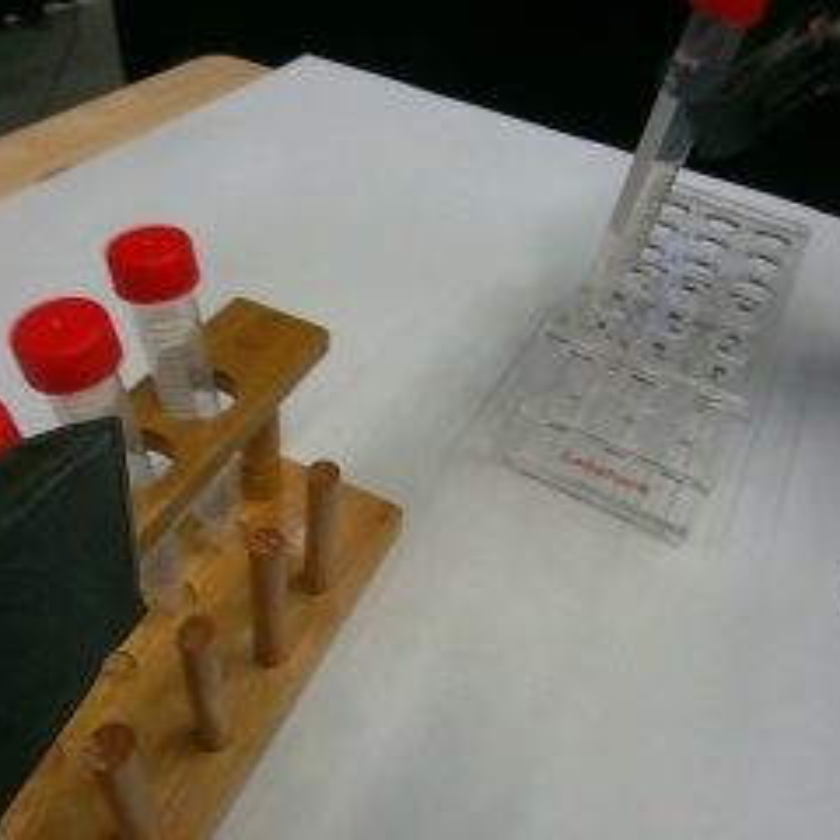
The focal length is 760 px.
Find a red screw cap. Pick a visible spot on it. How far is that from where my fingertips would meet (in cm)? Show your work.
Where the fingertips would meet: pixel (491, 471), depth ~ 11.4 cm
Red screw cap: pixel (64, 337), depth ~ 15.6 cm
Ahead = object depth - fingertip depth = 15.6 - 11.4 = 4.2 cm
Right of the fingertips ~ -8.4 cm
Down from the fingertips ~ -2.5 cm
Total distance = sqrt(ahead**2 + right**2 + down**2) = sqrt(4.2**2 + (-8.4)**2 + (-2.5)**2) = 9.7 cm
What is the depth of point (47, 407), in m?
0.322
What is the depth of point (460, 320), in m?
0.398
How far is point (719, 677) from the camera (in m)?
0.263
